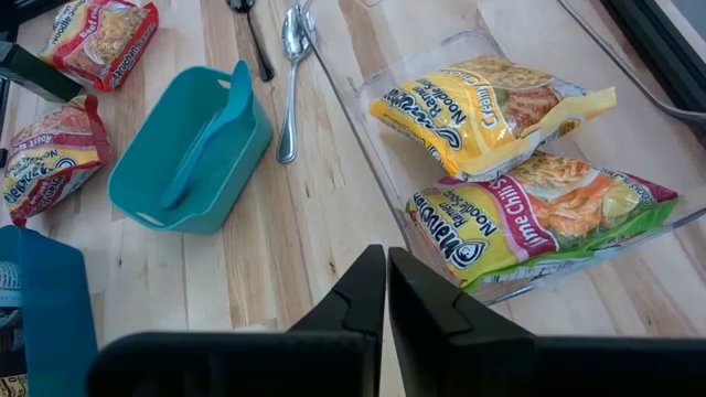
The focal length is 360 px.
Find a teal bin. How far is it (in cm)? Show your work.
Position in the image: (194, 97)
Opposite edges: (144, 121), (246, 180)
Size in the image = sqrt((246 - 144)^2 + (180 - 121)^2) = 118 px
Real size ≈ 11.4 cm
Depth = focal length * real size / size in the image = 360 * 11.4 / 118 = 34.8 cm
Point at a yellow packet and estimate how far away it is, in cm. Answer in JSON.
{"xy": [489, 108], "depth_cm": 23.1}
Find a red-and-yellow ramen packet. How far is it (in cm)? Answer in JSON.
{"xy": [511, 226], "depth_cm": 19.6}
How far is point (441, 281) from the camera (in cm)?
7.9
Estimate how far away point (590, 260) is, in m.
0.18
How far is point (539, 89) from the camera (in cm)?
22.7
